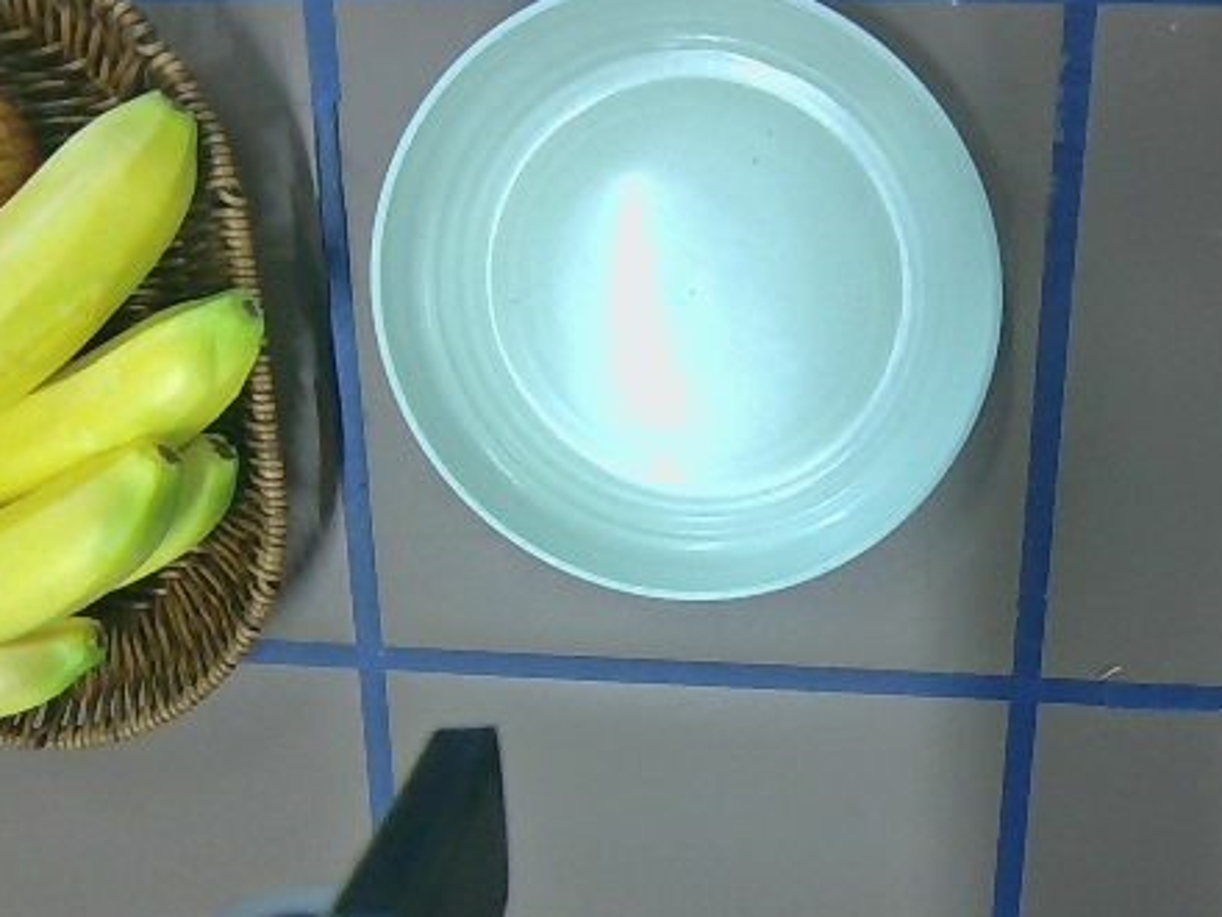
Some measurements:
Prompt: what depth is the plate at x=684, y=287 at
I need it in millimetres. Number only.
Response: 421

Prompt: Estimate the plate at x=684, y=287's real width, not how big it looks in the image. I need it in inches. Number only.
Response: 7.7

